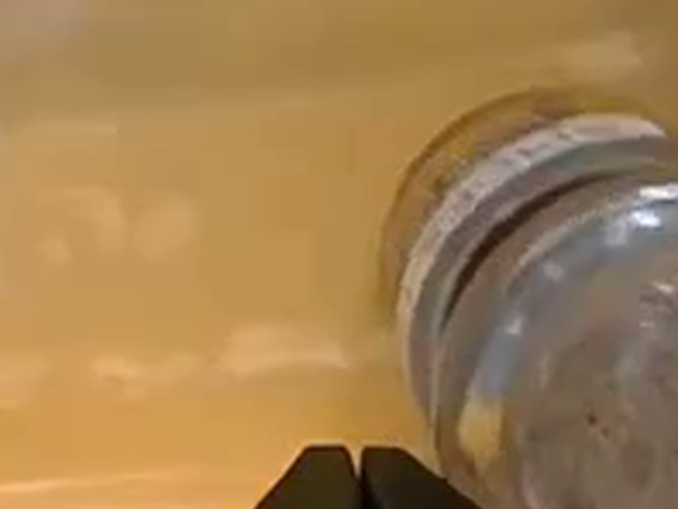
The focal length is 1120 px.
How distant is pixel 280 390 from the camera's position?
0.481 ft

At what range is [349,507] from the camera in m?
0.088

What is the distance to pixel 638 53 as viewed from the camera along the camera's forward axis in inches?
5.35

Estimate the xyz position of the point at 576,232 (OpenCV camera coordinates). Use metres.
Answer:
(0.021, -0.002, 0.099)

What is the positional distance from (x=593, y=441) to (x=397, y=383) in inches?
2.04

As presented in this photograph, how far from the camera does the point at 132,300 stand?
144 mm

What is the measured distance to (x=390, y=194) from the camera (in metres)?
0.140

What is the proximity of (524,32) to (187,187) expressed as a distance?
45 mm

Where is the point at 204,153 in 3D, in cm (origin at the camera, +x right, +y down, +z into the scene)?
(-1.7, -1.3, 13.9)

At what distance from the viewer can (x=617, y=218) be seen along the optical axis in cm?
9.8

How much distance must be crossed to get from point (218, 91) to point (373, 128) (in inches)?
0.77

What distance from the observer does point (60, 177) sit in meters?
0.140

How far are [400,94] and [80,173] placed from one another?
0.135ft

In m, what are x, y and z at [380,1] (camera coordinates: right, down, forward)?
(0.005, -0.030, 0.134)

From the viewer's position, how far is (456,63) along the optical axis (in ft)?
0.447

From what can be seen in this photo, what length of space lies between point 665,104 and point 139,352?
0.073 metres

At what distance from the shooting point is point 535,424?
0.096 metres

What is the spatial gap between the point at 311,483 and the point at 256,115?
5.8 cm
